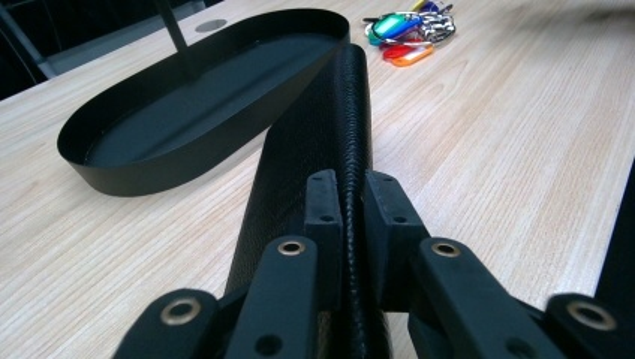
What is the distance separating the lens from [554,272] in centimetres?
15.5

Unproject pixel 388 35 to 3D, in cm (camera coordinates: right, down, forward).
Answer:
(7.4, -15.2, 33.9)

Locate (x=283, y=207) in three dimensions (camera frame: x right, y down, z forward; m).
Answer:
(-0.016, 0.013, 0.158)

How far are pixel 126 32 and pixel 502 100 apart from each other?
1.739 meters

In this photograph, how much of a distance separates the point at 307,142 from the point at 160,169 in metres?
0.117

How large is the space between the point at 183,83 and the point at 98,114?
92mm

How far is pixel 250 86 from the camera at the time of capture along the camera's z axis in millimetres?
333

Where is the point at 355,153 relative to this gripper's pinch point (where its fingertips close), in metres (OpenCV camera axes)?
(0.006, -0.019, 0.024)

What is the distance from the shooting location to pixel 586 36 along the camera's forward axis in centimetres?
29.9

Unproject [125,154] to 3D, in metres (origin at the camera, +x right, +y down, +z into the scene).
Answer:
(-0.168, -0.022, 0.282)

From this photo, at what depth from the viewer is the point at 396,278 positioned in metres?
0.079

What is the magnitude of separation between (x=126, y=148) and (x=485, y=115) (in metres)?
0.300

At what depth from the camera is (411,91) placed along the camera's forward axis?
0.281 m

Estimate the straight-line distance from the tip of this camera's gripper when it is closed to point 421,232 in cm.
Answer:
4.1

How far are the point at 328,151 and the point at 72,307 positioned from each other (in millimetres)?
169

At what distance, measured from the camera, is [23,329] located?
6.93 inches

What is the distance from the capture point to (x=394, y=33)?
1.112 feet

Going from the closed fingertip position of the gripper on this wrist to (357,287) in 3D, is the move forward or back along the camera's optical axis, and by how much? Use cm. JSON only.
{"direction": "back", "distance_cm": 2.9}

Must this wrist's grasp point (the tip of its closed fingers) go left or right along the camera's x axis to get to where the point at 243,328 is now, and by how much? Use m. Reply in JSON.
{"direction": "left", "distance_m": 0.021}

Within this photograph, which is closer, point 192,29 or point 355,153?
point 355,153

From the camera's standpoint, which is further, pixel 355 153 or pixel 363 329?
pixel 355 153

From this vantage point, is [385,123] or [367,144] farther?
[385,123]

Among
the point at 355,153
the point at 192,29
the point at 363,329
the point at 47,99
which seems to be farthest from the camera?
the point at 192,29

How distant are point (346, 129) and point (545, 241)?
119 mm

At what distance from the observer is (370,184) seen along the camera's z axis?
96mm

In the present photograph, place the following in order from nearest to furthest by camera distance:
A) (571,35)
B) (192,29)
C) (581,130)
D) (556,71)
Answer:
(581,130) < (556,71) < (571,35) < (192,29)

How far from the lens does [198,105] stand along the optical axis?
12.66 inches
